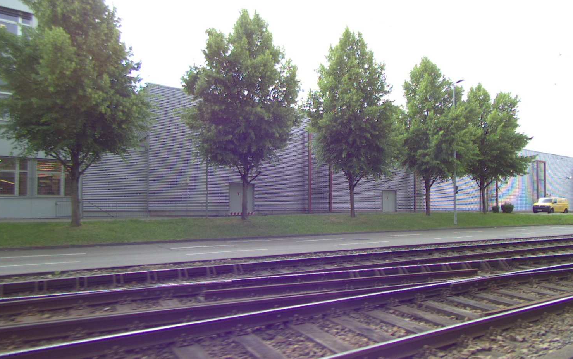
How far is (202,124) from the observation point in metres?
21.7

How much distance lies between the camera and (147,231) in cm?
1861

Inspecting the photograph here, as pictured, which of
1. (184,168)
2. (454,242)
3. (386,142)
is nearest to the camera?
(454,242)

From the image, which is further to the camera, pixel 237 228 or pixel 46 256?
pixel 237 228

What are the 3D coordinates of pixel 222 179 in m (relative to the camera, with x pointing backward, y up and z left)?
(-30.14, 0.02, 5.14)

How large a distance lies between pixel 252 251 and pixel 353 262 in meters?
3.46

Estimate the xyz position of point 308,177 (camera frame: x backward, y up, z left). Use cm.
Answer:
(-3448, 15, -194)

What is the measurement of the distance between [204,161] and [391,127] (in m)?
13.3

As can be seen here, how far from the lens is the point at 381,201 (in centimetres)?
4110

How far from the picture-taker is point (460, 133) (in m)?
31.7

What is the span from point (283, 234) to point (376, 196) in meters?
21.5

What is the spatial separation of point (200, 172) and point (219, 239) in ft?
39.8

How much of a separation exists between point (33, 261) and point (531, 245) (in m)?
14.5

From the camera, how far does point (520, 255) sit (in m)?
9.81

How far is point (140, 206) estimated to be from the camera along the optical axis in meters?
26.6

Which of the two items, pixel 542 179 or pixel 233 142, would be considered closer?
pixel 233 142

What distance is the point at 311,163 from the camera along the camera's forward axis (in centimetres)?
3510

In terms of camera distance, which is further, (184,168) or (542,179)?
(542,179)

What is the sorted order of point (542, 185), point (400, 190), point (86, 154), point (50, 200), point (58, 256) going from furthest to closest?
point (542, 185) > point (400, 190) > point (50, 200) > point (86, 154) > point (58, 256)

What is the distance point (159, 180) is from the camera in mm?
27251

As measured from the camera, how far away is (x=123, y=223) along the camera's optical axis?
19.2 m

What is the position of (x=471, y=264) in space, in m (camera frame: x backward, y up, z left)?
(-8.90, -1.87, -4.25)

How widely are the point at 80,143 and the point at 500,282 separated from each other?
17.1 m
